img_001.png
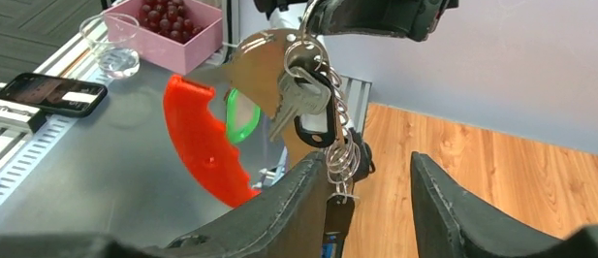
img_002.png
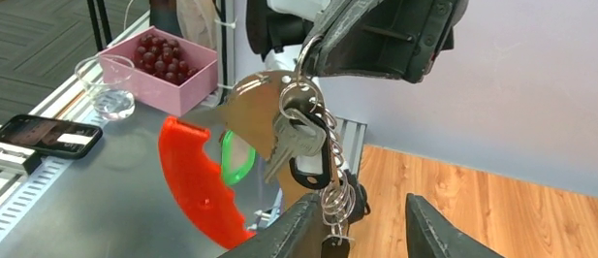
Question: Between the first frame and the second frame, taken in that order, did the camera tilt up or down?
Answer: Up.

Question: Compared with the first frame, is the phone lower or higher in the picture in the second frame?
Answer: Lower.

